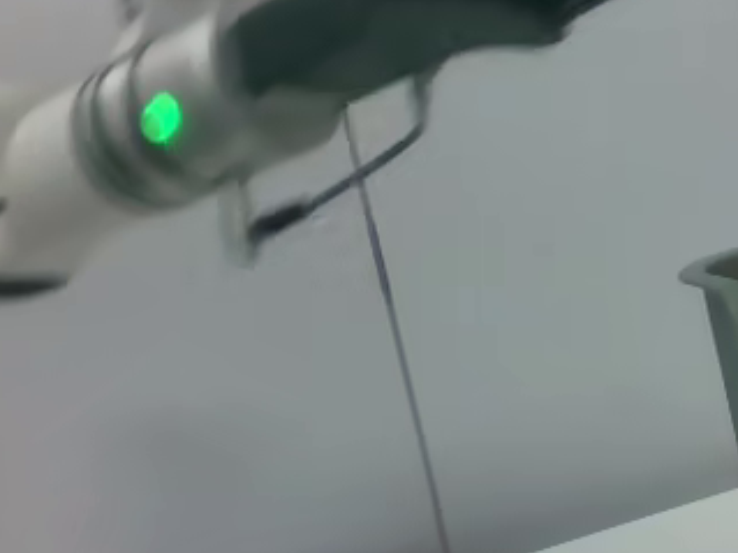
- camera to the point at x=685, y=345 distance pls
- 884 millimetres
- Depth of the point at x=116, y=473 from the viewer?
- 836 millimetres
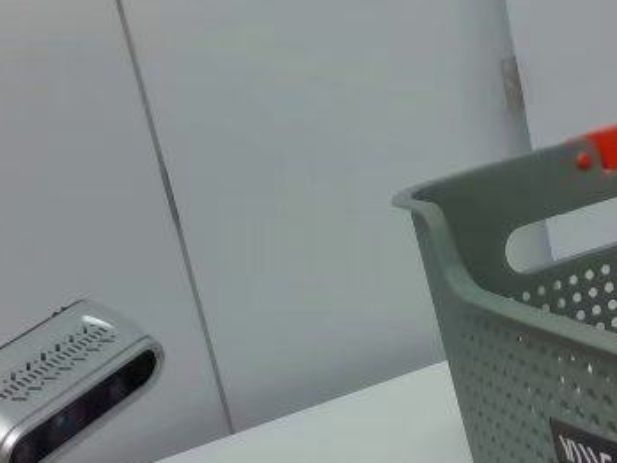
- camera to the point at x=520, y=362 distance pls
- 449 millimetres
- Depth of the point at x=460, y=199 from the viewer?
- 561 millimetres
